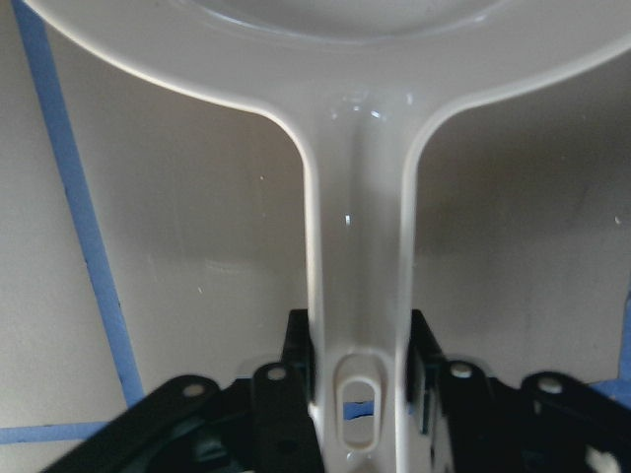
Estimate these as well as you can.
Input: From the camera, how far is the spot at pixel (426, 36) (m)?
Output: 0.173 m
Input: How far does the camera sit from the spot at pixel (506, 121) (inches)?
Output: 7.2 in
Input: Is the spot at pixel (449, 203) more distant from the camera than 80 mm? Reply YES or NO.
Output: YES
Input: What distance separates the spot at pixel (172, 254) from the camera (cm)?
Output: 19.7 cm
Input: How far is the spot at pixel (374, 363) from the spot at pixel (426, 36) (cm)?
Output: 12.1 cm
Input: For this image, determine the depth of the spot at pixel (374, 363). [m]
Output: 0.160 m
